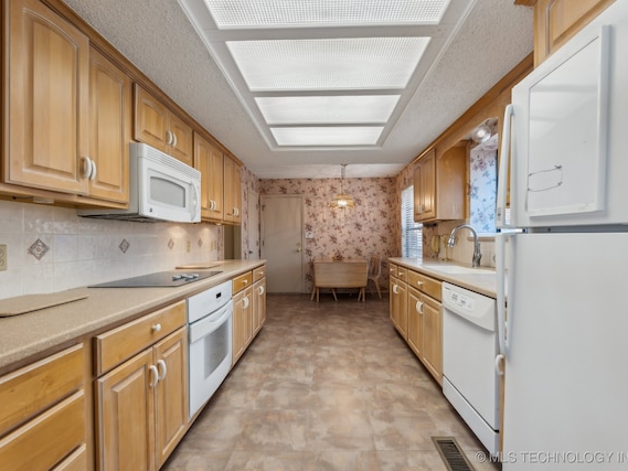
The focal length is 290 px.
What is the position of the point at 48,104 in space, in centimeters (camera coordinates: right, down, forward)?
(-107, -53, 119)

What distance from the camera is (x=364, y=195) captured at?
5.89m

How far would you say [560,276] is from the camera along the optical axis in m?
0.81

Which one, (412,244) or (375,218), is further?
(375,218)

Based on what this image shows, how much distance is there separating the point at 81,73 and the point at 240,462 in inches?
80.1

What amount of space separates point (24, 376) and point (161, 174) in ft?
4.66

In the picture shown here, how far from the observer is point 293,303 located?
5014 mm

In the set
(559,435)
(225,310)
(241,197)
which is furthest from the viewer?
(241,197)

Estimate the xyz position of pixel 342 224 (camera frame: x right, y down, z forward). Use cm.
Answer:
(60, -23, 593)

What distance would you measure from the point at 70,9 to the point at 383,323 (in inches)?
154

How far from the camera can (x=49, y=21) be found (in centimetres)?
121

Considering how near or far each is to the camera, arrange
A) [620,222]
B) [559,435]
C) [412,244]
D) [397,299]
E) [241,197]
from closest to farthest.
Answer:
[620,222] < [559,435] < [397,299] < [241,197] < [412,244]

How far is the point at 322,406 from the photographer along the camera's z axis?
196 centimetres

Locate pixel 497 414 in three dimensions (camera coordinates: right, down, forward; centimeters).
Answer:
(90, 87, 138)

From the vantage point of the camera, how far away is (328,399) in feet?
6.67

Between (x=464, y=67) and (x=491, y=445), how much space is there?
2117mm

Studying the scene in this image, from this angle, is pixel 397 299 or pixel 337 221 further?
pixel 337 221

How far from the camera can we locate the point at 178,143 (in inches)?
91.2

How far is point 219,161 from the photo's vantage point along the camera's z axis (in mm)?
3171

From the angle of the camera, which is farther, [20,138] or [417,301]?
[417,301]

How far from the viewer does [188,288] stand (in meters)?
1.63

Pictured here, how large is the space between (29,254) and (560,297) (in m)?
2.14

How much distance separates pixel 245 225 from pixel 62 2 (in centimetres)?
354
